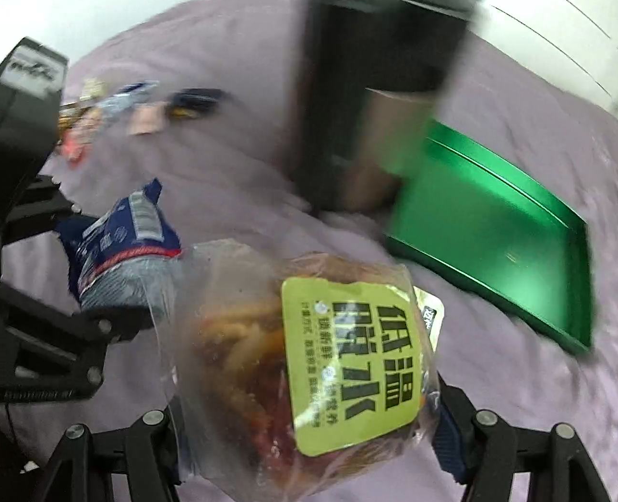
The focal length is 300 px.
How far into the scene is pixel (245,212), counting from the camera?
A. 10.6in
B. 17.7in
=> A
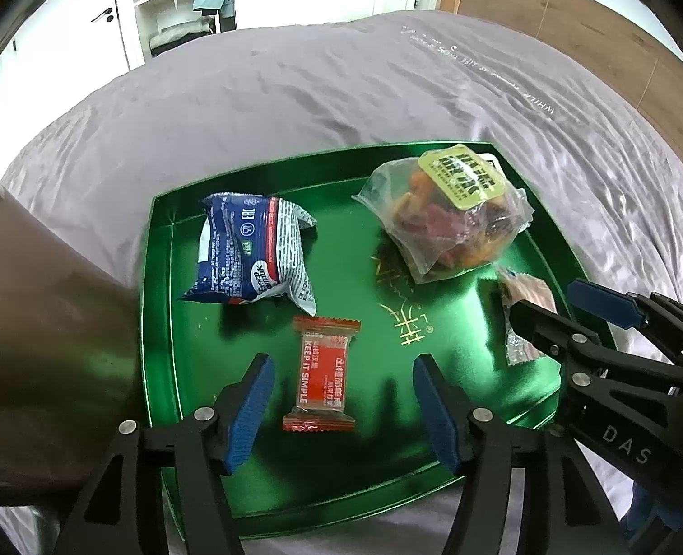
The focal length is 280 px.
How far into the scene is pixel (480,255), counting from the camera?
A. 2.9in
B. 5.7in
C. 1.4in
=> B
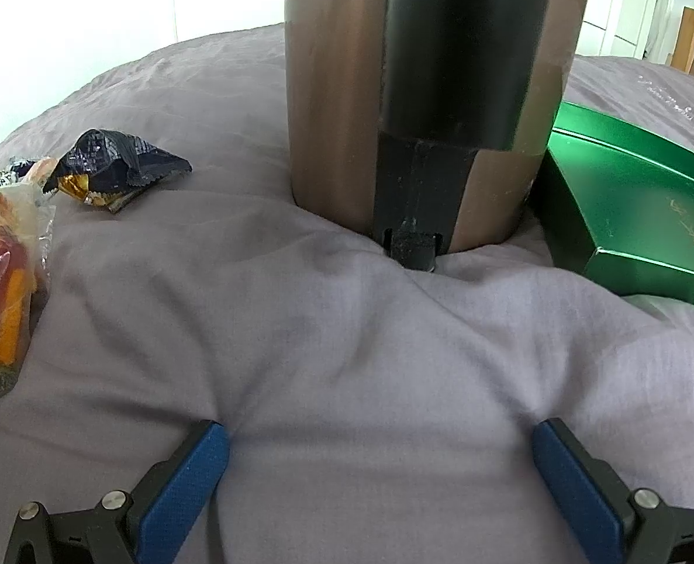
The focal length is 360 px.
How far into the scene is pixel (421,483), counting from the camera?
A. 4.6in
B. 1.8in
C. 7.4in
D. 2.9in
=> D
